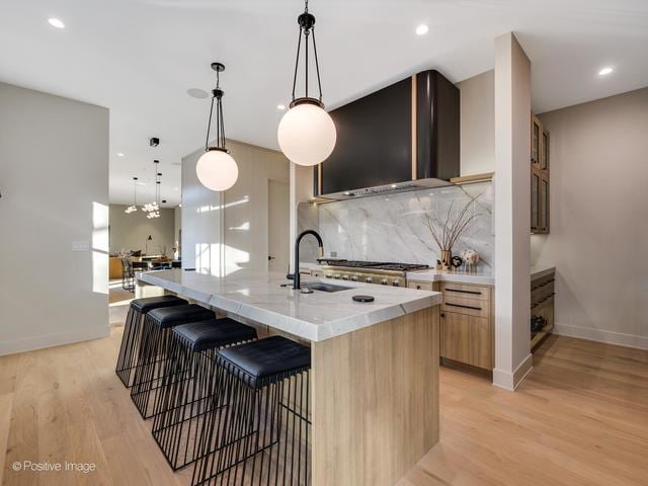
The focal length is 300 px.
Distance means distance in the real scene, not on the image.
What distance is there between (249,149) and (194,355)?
11.9 feet

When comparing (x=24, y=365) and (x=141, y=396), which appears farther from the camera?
(x=24, y=365)

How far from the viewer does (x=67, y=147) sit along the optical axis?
3.57 meters

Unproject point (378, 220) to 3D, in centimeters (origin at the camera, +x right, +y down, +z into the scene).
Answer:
(70, -29, 391)

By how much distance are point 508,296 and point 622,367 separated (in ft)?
5.09

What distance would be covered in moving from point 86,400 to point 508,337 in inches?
128

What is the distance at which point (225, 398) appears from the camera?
87.7 inches

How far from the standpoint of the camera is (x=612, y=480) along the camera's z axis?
1494 mm

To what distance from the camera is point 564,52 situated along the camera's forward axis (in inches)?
104

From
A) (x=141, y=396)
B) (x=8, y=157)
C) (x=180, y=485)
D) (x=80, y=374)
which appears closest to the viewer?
(x=180, y=485)

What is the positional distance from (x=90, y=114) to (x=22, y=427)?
11.2 ft

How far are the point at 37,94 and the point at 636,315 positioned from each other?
7.04 metres

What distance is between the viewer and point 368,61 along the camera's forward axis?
2834 millimetres

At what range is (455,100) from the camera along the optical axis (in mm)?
3121

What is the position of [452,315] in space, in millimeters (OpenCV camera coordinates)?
(1153, 652, 2727)

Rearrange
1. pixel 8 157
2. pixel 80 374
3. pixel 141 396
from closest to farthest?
1. pixel 141 396
2. pixel 80 374
3. pixel 8 157

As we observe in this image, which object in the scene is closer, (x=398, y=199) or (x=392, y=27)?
(x=392, y=27)

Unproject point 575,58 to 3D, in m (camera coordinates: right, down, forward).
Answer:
(2.24, -1.65, 2.70)

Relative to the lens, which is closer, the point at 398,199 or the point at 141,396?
the point at 141,396

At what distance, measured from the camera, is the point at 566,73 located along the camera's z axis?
2959 mm

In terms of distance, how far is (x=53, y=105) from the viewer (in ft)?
11.4

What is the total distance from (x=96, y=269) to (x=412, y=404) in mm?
3936

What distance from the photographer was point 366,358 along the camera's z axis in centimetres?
132
